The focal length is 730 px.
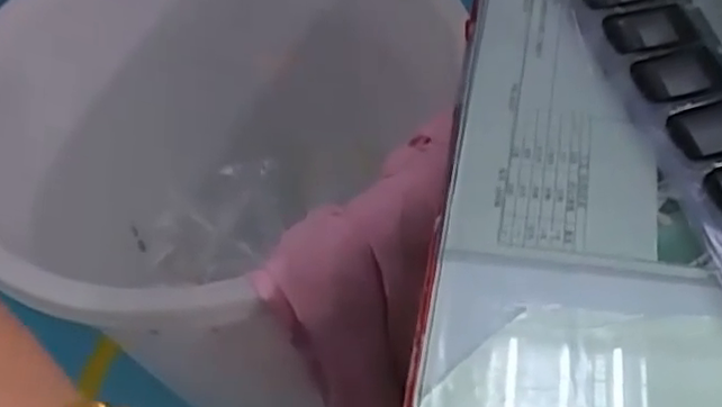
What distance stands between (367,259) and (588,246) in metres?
0.242

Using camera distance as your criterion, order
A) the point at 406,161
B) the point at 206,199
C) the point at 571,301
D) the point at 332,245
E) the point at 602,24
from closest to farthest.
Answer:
1. the point at 571,301
2. the point at 602,24
3. the point at 332,245
4. the point at 406,161
5. the point at 206,199

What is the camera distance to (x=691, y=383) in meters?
0.300

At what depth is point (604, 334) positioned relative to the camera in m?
0.319

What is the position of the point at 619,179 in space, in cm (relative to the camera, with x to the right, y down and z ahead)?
(13.4, -1.3, 36.8)

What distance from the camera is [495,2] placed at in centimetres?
46.6

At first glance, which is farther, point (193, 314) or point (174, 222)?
point (174, 222)

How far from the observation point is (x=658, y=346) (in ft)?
1.023

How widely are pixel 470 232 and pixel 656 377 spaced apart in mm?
112

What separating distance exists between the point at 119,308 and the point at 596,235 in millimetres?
393

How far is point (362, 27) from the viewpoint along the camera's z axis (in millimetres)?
927

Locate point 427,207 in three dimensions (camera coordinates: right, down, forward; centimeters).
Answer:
(5.1, 0.3, 55.0)

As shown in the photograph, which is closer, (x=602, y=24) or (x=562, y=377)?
(x=562, y=377)

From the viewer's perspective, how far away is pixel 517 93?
0.411 meters

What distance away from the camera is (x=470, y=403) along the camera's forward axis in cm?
31.0

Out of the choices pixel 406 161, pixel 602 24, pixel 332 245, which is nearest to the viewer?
pixel 602 24

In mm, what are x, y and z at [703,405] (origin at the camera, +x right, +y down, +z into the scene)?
(145, 86, 293)

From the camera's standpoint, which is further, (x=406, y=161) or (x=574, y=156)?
(x=406, y=161)

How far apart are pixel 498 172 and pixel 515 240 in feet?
0.142

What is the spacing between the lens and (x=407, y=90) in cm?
96.7

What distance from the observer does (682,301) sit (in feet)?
1.064

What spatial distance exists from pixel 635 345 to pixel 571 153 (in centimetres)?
11.2

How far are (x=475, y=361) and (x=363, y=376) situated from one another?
0.952 feet
